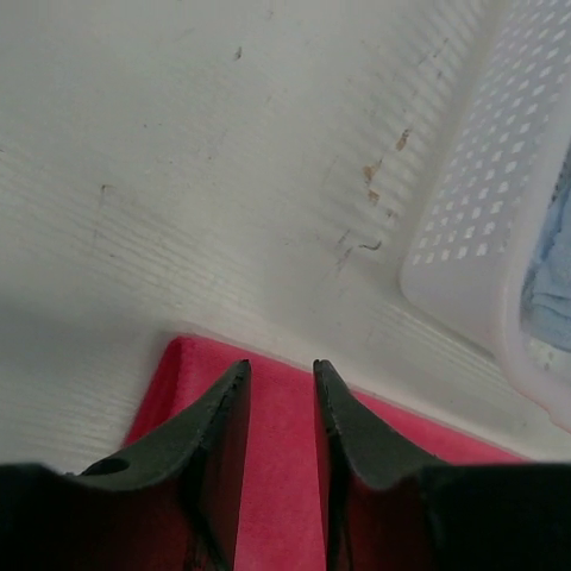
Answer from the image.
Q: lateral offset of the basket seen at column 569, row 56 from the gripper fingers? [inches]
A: right by 4.6 in
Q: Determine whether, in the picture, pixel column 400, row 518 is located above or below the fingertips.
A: below
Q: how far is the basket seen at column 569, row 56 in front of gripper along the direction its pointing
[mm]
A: about 119 mm
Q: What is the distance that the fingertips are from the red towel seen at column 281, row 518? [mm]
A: about 139 mm
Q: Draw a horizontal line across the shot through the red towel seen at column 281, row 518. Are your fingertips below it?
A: no
